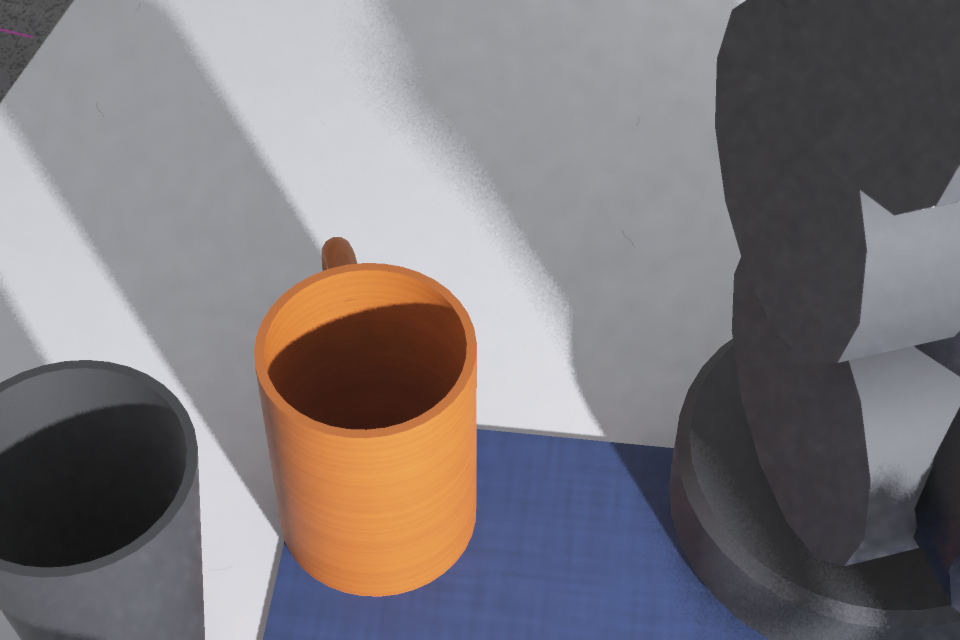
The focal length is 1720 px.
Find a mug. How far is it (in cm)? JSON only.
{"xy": [367, 378], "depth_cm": 57.8}
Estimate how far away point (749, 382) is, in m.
0.528
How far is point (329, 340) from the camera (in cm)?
55.6
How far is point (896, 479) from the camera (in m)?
0.450
